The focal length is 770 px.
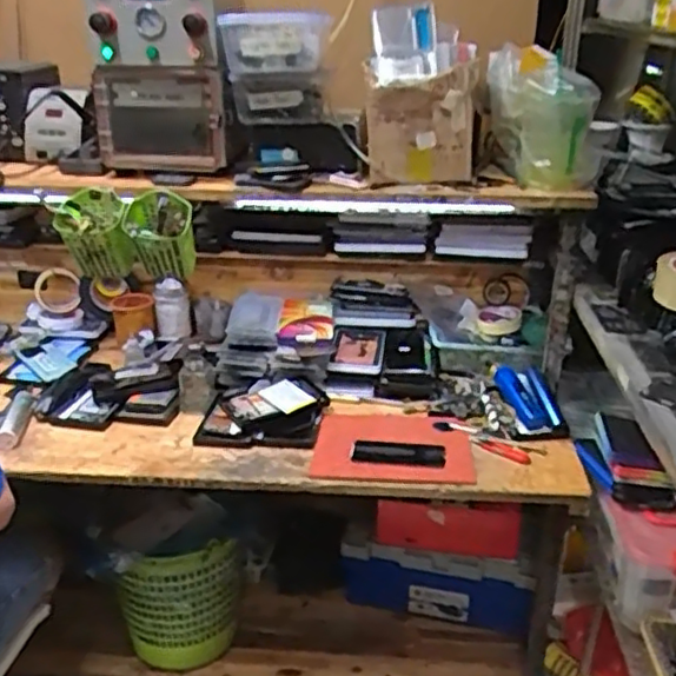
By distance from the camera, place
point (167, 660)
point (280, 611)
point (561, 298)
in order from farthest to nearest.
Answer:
point (280, 611) → point (167, 660) → point (561, 298)

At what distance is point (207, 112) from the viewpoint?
119.8 cm

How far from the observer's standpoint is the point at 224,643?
158.7 centimetres

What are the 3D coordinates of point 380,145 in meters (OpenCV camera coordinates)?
(0.068, -0.302, 1.215)

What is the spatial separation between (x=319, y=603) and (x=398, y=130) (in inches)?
41.85

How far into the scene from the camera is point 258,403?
1.320m

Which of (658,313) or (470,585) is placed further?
(470,585)

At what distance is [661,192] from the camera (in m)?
1.333

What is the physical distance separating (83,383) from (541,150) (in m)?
0.874

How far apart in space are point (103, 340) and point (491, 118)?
87.3 centimetres

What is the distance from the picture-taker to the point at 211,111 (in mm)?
1196

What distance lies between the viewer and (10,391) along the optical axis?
138.7 centimetres

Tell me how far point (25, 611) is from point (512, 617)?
94.3 centimetres

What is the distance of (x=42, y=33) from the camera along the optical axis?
145.9cm

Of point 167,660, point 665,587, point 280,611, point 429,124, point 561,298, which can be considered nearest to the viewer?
point 665,587

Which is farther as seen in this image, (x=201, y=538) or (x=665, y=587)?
(x=201, y=538)

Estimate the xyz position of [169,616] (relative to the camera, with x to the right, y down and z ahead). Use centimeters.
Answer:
(-32.1, 53.0, 145.4)

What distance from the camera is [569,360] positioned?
160.0cm

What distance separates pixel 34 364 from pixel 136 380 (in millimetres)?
229

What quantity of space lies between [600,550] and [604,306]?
15.98 inches

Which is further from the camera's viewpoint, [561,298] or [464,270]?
[464,270]

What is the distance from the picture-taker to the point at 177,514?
1.502 metres

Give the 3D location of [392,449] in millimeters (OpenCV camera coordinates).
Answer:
(90, 184, 1263)
